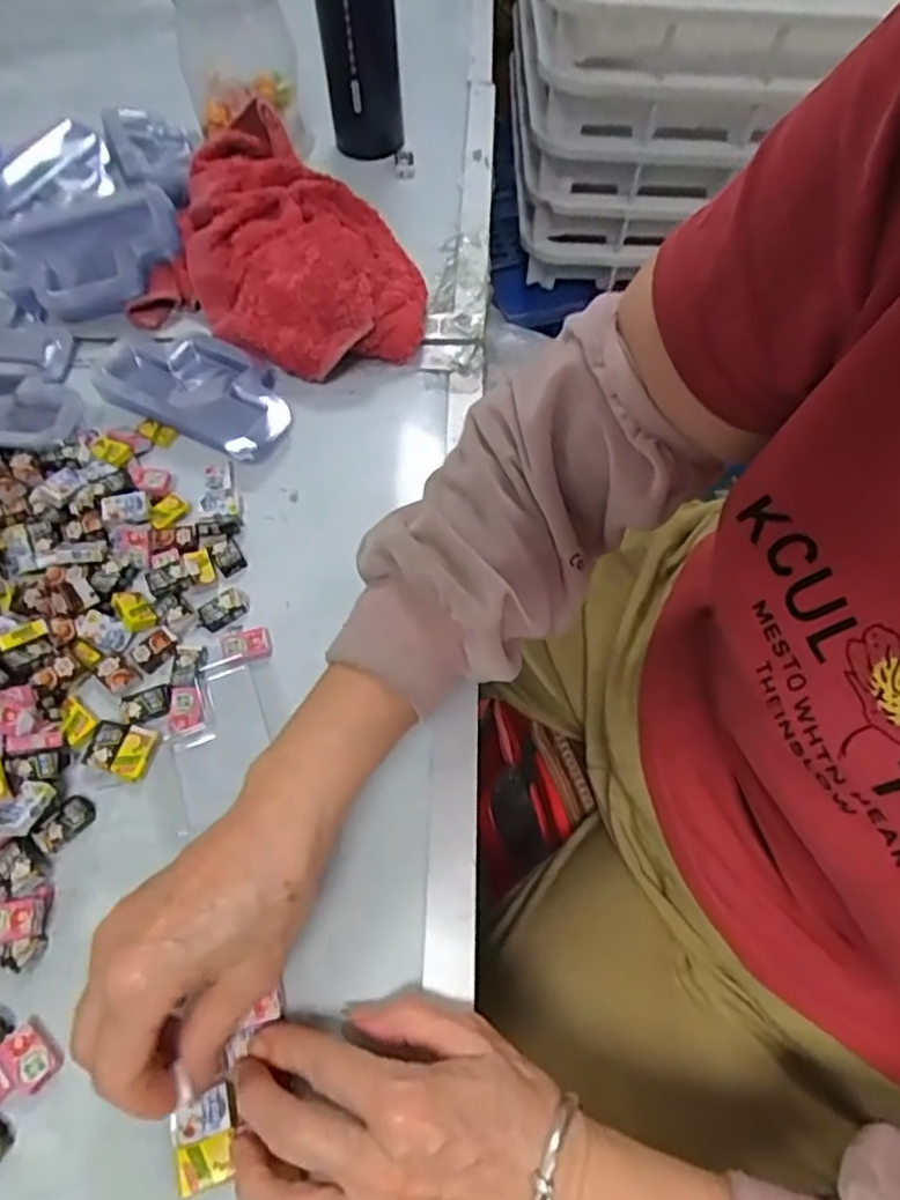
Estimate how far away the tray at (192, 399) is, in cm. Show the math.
Edge pixels: (113, 347), (290, 428)
Actual span: about 13.6 cm
Span in the image = sqrt((290 - 113)^2 + (428 - 347)^2) = 195 px
Focal length: about 710 px
Distance = focal length * actual span / span in the image = 710 * 13.6 / 195 = 49.5 cm
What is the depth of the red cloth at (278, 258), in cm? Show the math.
Edge pixels: (181, 210), (425, 316)
Actual span: about 20.2 cm
Span in the image = sqrt((425 - 181)^2 + (316 - 210)^2) = 266 px
Distance = focal length * actual span / span in the image = 710 * 20.2 / 266 = 53.9 cm
